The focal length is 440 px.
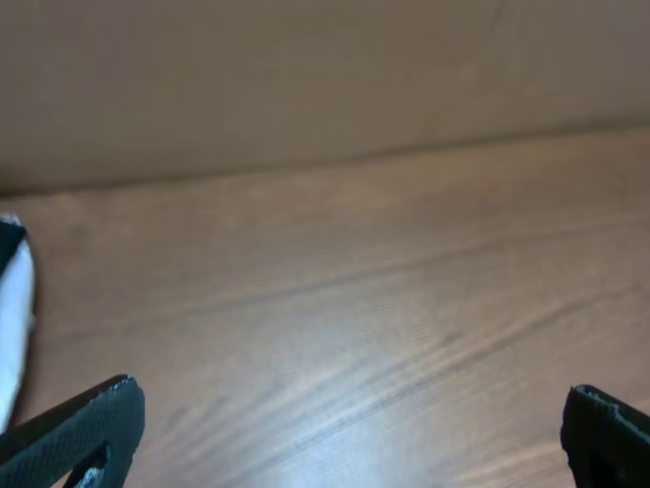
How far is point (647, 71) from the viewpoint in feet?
1.912

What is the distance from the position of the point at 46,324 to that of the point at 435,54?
0.451 meters

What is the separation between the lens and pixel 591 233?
1.806ft

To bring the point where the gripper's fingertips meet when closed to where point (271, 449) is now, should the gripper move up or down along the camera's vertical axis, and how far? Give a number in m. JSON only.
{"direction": "down", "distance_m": 0.137}

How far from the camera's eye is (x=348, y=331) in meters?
0.435

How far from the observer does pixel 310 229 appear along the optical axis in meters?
0.498

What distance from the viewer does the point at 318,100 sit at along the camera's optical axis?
18.23 inches

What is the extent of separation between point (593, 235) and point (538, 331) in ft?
0.604

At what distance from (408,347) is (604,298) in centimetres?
25.8

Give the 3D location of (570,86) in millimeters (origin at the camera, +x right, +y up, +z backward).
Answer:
(330, 212, -564)

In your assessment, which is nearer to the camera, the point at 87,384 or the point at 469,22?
the point at 87,384

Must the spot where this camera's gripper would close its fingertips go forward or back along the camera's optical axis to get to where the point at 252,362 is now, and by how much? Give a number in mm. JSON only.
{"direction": "forward", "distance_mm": 312}

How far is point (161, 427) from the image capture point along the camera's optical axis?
36.9 centimetres

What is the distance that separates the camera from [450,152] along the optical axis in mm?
600

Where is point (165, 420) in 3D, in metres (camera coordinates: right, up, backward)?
(-0.131, -0.146, -0.371)

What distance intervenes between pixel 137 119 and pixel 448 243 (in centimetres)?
35.3

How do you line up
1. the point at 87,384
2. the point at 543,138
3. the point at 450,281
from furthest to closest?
the point at 543,138
the point at 450,281
the point at 87,384

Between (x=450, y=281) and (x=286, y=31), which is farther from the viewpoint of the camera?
(x=450, y=281)

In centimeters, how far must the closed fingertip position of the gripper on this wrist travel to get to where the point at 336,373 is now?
32.7

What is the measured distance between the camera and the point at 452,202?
550 mm

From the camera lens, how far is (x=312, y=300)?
0.450 meters

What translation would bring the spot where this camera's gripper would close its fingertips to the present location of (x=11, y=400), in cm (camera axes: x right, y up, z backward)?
(-22.6, -7.6, -22.8)

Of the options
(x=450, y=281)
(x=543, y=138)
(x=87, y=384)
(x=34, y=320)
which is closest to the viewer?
(x=87, y=384)

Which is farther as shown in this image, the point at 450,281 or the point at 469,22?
the point at 450,281

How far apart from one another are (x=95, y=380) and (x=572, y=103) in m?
0.667

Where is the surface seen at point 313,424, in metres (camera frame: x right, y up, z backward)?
(-0.009, -0.157, -0.382)

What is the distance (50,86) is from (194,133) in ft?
0.412
